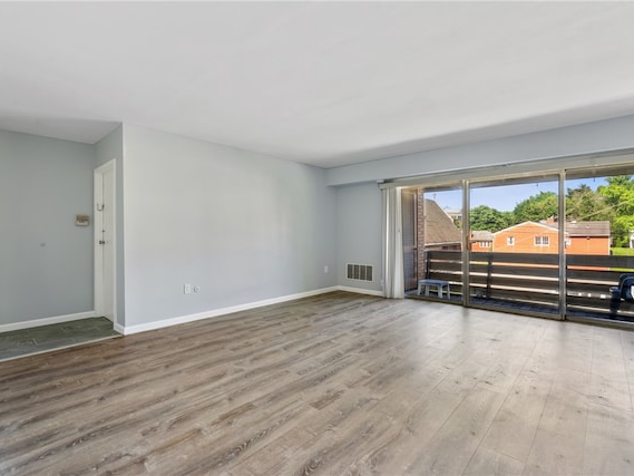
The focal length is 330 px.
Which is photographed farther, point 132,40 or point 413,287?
point 413,287

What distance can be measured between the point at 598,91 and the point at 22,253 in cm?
651

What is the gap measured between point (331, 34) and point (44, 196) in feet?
13.9

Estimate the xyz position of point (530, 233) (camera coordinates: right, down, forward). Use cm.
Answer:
(308, -6, 481)

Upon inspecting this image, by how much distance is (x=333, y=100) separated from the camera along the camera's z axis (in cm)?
318

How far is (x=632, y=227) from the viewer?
4.12 meters

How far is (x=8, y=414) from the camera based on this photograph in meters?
2.09

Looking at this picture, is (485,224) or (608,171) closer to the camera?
(608,171)

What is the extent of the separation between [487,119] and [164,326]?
4.60 m

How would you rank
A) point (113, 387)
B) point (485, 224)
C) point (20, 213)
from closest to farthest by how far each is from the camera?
point (113, 387) → point (20, 213) → point (485, 224)

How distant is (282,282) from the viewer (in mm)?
5697

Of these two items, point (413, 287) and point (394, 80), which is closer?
point (394, 80)

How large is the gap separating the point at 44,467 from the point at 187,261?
286cm

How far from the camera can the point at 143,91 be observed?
289cm

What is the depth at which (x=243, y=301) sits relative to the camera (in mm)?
5018

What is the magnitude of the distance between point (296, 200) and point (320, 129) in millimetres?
2052

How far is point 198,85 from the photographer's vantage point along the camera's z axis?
110 inches

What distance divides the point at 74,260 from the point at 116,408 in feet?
10.0

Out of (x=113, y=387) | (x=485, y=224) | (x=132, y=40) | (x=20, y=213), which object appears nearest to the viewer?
(x=132, y=40)

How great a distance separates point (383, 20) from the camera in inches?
78.3

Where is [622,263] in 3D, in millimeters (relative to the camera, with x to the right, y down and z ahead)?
(3825, 323, 4219)

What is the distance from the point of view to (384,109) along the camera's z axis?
3433 mm

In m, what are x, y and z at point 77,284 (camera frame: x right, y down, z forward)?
(-3.32, 0.65, 4.39)
